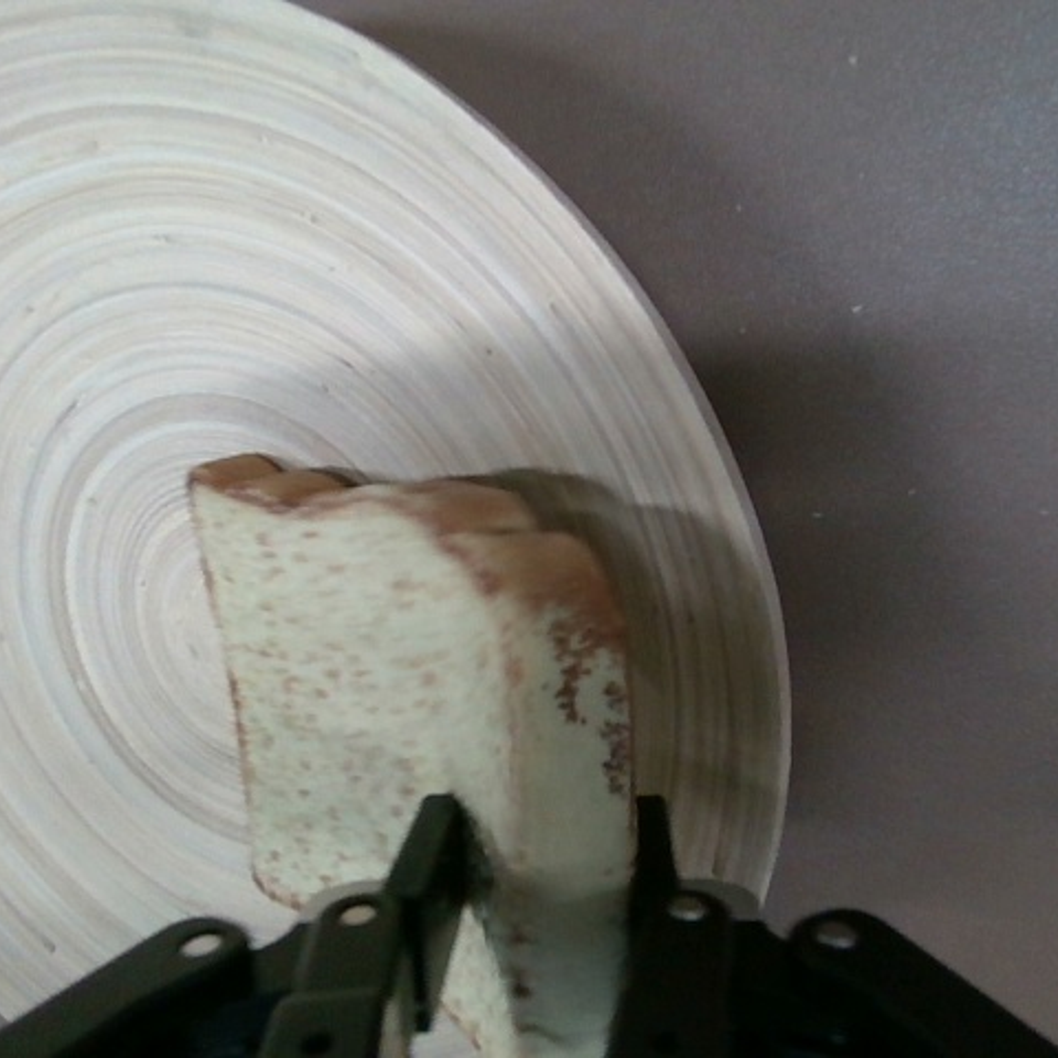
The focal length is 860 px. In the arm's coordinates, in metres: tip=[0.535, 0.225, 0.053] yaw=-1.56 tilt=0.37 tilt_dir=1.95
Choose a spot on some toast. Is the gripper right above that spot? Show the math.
Toast: at (417, 664)
Going straight down, the gripper lands at: (539, 842)
Gap right in the picture ≈ -0.018 m
Gap up in the picture ≈ 0.038 m
Picture right, in the arm's axes = (cos(yaw), sin(yaw)) = (cos(-1.56), sin(-1.56)) = (0.011, -1.000)
Picture up, in the arm's axes = (-sin(yaw), cos(yaw)) = (1.000, 0.011)
Move = gap right × picture right + gap up × picture up = -0.018 × (0.011, -1.000) + 0.038 × (1.000, 0.011) = (0.038, 0.018) m
Target = tip + move = (0.535, 0.225) + (0.038, 0.018) = (0.573, 0.243) m
Length of the move = √(0.038² + 0.018²) = 0.042 m
Lined up (within 0.02 m)? 0.042 ≥ 0.02, so no
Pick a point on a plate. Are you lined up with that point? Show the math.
Plate: at (65, 331)
Going straight down, the gripper lands at: (539, 842)
Gap right in the picture ≈ -0.140 m
Gap up in the picture ≈ 0.098 m
Picture right, in the arm's axes = (cos(yaw), sin(yaw)) = (cos(-1.56), sin(-1.56)) = (0.011, -1.000)
Picture up, in the arm's axes = (-sin(yaw), cos(yaw)) = (1.000, 0.011)
Move = gap right × picture right + gap up × picture up = -0.140 × (0.011, -1.000) + 0.098 × (1.000, 0.011) = (0.096, 0.141) m
Target = tip + move = (0.535, 0.225) + (0.096, 0.141) = (0.631, 0.366) m
Length of the move = √(0.096² + 0.141²) = 0.171 m
Lined up (within 0.02 m)? 0.171 ≥ 0.02, so no
